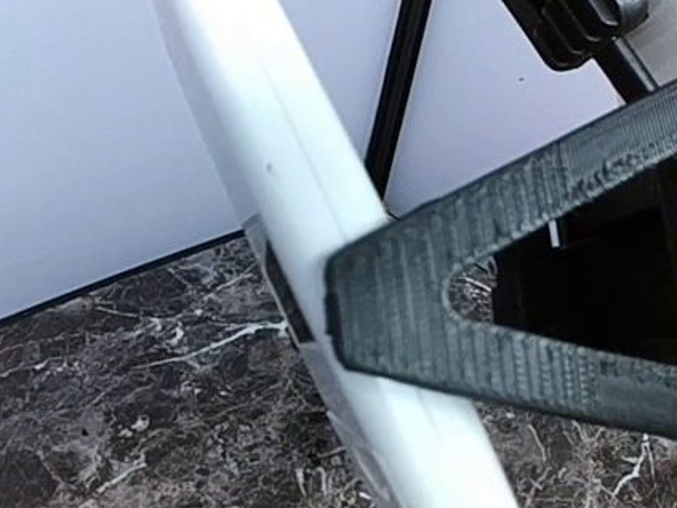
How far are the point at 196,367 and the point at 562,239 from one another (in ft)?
1.223

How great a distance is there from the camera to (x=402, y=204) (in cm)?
83.6

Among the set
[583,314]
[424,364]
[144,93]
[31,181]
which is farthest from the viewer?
[144,93]

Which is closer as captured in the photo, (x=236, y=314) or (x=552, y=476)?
(x=552, y=476)

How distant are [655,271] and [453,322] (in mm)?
73

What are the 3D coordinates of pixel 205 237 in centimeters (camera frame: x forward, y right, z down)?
(64.1, -15.8, -2.0)

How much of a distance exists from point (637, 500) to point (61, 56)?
2.051ft

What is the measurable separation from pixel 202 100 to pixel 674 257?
0.081 m

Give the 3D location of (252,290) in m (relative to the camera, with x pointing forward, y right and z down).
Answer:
(0.555, -0.088, 0.037)

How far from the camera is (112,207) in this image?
1.716 ft

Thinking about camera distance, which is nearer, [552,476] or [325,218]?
[325,218]

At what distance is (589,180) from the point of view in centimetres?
7.1

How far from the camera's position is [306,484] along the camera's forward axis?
37.2cm

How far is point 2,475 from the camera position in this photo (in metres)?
0.320

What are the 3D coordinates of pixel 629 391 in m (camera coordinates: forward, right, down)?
(0.066, 0.040, 0.018)

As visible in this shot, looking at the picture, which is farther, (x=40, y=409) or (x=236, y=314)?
(x=236, y=314)

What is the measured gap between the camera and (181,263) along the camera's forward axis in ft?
1.877

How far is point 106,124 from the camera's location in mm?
474

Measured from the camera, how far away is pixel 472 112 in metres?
0.706

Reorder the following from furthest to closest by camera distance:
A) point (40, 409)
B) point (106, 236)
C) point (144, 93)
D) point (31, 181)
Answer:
point (106, 236)
point (144, 93)
point (31, 181)
point (40, 409)

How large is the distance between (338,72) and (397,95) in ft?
0.374

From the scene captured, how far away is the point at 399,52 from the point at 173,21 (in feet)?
2.300

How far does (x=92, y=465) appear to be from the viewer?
347 mm
